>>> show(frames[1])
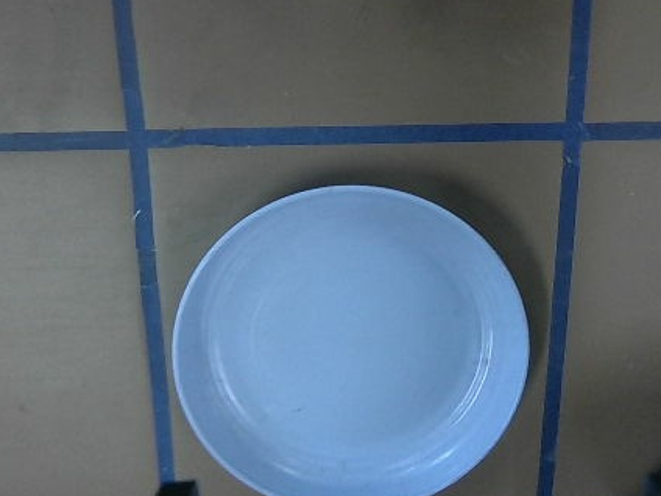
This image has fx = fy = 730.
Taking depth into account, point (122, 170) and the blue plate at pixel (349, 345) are 6.4 inches apart.
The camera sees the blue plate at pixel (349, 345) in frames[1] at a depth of 16.9 inches.
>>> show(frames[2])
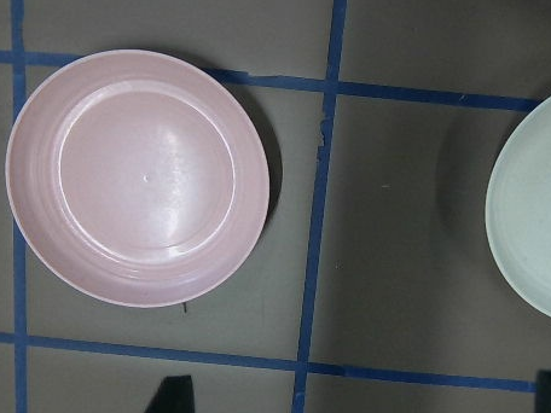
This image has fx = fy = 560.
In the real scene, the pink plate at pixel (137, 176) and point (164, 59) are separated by 3.9 inches, point to point.
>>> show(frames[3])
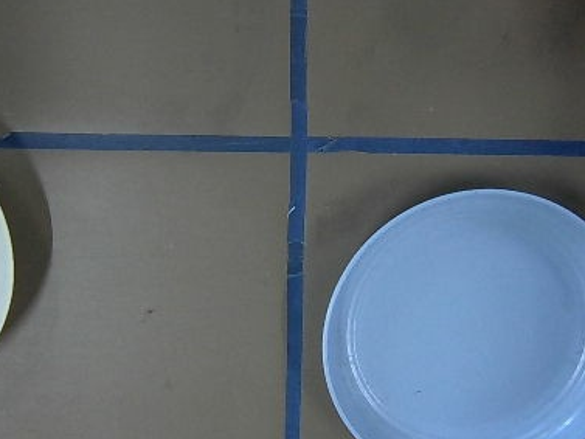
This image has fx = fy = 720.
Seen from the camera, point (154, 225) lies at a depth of 18.0 inches.
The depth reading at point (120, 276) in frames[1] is 16.7 inches.
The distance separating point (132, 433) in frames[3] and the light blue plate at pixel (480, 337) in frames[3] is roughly 9.5 inches.
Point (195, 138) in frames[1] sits 15.7 inches from the camera.
